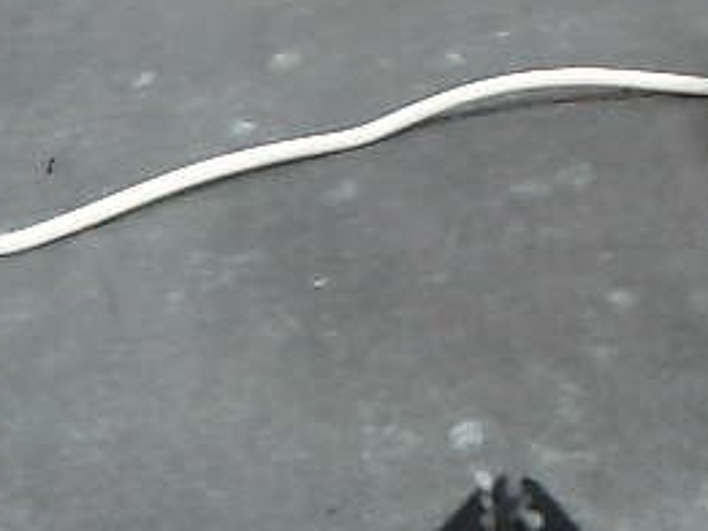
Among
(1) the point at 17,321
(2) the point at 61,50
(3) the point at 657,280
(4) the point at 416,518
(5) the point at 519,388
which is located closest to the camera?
(4) the point at 416,518

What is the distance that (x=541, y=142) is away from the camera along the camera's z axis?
46.7 cm

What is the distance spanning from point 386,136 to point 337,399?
16.9 centimetres

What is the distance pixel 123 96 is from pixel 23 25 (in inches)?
5.40

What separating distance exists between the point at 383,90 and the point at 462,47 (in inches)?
2.10

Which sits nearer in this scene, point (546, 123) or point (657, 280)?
point (657, 280)

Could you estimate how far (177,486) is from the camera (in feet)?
1.089

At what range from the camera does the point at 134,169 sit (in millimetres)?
501

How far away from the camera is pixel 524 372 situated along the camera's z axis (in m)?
0.347

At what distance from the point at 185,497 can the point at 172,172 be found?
186 millimetres

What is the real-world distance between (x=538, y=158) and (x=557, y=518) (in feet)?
1.147

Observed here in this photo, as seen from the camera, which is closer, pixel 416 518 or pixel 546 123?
pixel 416 518

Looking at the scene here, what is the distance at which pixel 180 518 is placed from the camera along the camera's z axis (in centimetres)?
32.0

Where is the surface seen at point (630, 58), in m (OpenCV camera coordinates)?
(0.120, -0.090, 0.525)

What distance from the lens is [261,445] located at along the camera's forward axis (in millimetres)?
340

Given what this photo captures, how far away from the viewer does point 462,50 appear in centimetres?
55.8

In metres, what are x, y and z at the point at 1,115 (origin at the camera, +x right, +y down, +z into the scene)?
(-0.154, -0.066, 0.569)

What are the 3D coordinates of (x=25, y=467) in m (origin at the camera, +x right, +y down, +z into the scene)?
(-0.088, 0.055, 0.350)

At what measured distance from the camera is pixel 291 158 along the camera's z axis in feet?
1.593

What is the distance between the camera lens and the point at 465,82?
529 millimetres

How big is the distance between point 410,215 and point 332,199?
34 millimetres

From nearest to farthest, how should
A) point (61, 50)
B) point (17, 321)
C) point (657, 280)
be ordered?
point (657, 280), point (17, 321), point (61, 50)

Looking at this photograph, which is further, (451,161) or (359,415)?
(451,161)
